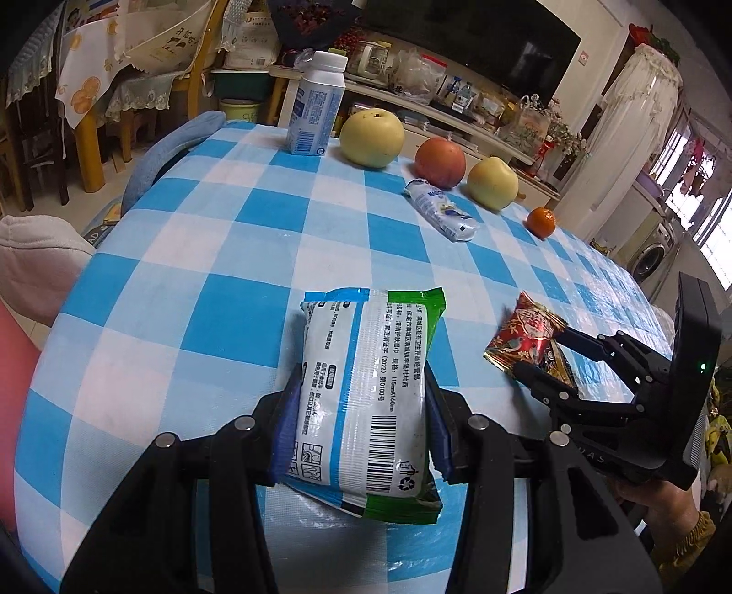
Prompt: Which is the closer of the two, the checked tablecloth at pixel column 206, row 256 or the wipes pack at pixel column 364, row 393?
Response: the wipes pack

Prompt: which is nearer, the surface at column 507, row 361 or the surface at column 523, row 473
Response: the surface at column 523, row 473

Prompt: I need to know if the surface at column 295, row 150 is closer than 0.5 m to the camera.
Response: yes

